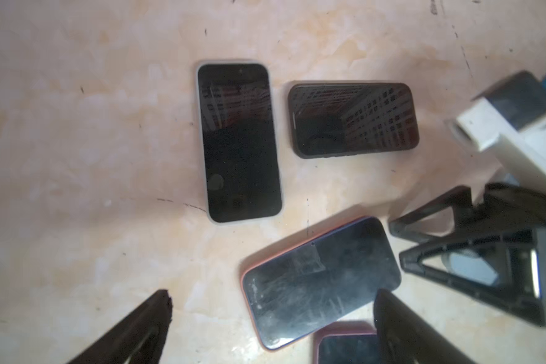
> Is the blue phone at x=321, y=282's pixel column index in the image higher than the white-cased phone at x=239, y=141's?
Yes
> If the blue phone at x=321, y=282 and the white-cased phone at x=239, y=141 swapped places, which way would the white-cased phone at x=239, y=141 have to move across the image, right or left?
Right
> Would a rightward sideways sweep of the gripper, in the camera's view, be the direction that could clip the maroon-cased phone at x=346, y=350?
Yes
